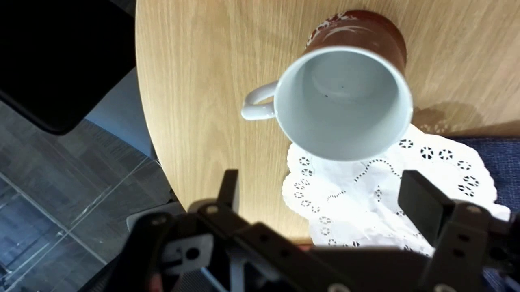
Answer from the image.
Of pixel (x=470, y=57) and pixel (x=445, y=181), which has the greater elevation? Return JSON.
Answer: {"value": "pixel (x=445, y=181)"}
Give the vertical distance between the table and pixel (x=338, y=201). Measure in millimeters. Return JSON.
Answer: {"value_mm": 19}
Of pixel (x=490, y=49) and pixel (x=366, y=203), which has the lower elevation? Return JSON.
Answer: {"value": "pixel (x=490, y=49)"}
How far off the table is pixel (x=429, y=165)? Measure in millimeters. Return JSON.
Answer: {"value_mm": 17}
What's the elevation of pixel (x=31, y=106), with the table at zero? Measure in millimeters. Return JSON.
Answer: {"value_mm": 35}
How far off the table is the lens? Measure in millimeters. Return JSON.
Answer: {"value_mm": 275}
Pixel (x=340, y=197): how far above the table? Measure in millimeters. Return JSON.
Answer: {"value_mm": 20}
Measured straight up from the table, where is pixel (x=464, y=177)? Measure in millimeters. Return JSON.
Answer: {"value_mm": 27}
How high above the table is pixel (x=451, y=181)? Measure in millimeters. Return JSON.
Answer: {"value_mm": 23}
